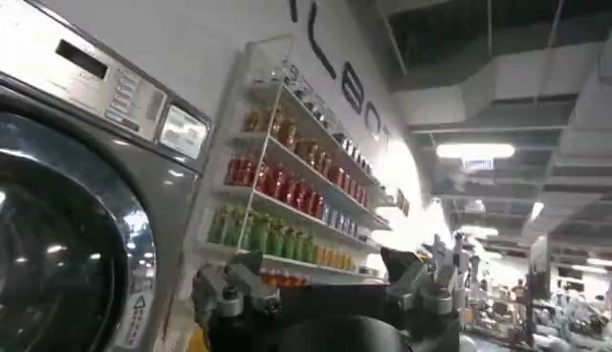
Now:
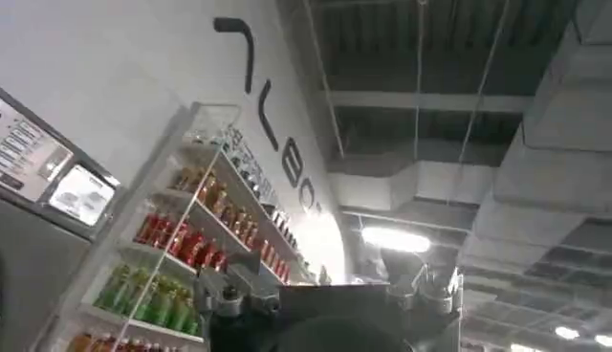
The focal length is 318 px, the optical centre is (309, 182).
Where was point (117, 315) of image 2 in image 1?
[227, 246]
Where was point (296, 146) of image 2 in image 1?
[354, 70]
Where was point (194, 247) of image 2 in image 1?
[277, 182]
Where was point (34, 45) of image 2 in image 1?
[100, 17]
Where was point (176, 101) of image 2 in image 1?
[231, 46]
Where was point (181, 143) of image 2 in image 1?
[244, 87]
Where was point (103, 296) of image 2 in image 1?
[212, 232]
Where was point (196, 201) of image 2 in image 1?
[270, 139]
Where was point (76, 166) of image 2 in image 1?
[172, 107]
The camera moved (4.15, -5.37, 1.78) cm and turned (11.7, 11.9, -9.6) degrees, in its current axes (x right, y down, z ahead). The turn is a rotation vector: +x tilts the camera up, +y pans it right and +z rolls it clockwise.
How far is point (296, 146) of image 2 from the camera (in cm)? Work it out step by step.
Same point in image 1: (354, 70)
Lens distortion: small
Corrected for the turn = (354, 70) rotated by (-11.7, -11.9, 9.6) degrees = (299, 143)
Shift in x = 299 - 296 = 3 px, too small to triangulate
Estimated depth: about 408.2 cm
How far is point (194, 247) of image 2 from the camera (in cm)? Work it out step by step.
Same point in image 1: (277, 182)
Lens distortion: small
Corrected for the turn = (277, 182) rotated by (-11.7, -11.9, 9.6) degrees = (201, 238)
Shift in y = 238 - 247 = -9 px, too small to triangulate
Estimated depth: about 187.5 cm
